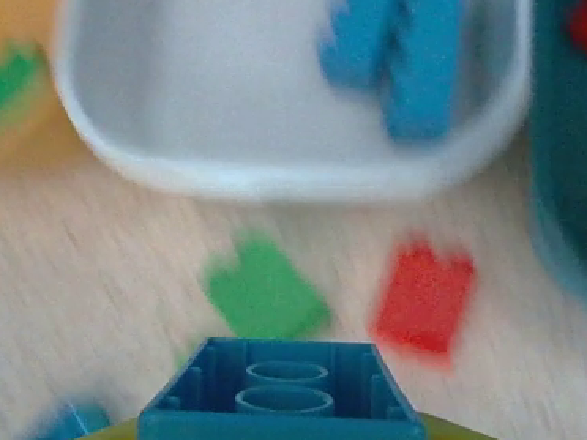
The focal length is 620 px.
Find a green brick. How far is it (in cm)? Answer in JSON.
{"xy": [267, 287], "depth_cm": 22.5}
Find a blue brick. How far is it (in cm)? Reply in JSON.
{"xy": [278, 439], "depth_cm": 6.5}
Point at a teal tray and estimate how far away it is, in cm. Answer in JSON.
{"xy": [578, 134], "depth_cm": 24.0}
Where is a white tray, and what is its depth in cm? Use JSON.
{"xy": [183, 22], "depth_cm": 28.7}
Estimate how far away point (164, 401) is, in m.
0.074
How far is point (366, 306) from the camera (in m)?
0.248
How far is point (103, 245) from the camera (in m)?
0.277
